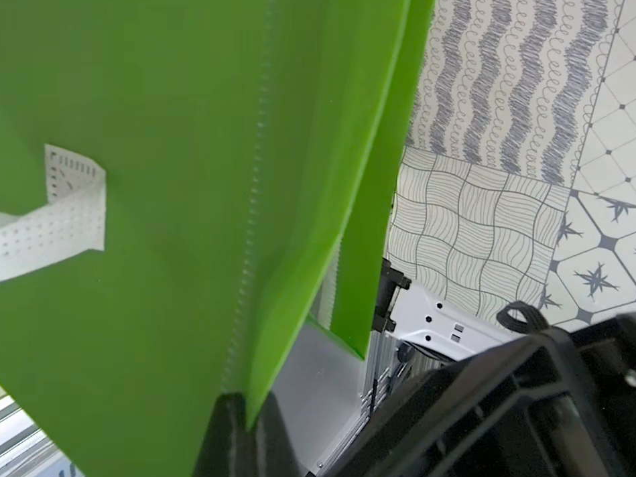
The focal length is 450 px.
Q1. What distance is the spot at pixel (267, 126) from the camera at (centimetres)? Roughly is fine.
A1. 8 cm

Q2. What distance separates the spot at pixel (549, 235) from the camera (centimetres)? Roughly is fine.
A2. 75 cm

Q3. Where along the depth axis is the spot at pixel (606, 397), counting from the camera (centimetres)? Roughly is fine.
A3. 16 cm

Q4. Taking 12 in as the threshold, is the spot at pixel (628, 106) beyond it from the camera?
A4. Yes

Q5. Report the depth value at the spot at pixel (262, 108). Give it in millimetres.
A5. 78 mm

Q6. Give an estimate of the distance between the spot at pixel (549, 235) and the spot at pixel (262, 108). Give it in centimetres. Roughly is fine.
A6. 76 cm

